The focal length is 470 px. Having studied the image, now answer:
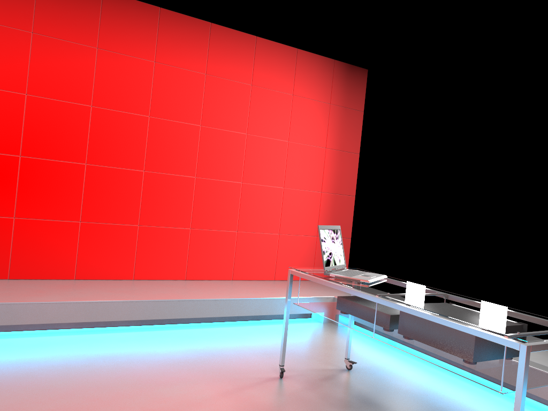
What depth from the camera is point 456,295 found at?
8.14 ft

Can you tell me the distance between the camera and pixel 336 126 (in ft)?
17.7

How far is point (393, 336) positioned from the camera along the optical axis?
7.69 feet

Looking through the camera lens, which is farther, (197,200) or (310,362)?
(197,200)

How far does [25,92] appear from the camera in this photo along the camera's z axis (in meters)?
3.82

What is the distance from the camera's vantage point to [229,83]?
4707 millimetres

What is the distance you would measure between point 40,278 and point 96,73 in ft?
5.89

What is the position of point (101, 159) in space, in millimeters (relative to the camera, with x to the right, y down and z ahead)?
(-1504, -399, 4135)

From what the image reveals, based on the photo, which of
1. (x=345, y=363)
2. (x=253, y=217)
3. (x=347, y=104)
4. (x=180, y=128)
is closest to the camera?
(x=345, y=363)

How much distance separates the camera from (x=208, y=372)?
293 centimetres

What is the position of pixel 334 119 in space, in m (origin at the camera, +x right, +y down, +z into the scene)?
(0.68, -0.98, 5.37)

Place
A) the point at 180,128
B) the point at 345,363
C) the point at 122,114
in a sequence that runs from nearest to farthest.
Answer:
the point at 345,363, the point at 122,114, the point at 180,128

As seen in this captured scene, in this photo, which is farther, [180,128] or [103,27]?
[180,128]

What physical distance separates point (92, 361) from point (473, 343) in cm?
219

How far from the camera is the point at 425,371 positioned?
11.0 feet

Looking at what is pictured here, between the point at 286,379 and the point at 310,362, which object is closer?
the point at 286,379

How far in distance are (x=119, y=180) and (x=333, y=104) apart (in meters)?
2.52

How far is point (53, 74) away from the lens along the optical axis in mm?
3914

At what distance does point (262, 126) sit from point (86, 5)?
193 centimetres

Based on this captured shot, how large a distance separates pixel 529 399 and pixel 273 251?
8.93ft

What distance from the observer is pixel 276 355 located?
3387 mm

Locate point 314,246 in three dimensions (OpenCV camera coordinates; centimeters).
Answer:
(45, 47, 533)

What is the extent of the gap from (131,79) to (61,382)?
8.75 feet
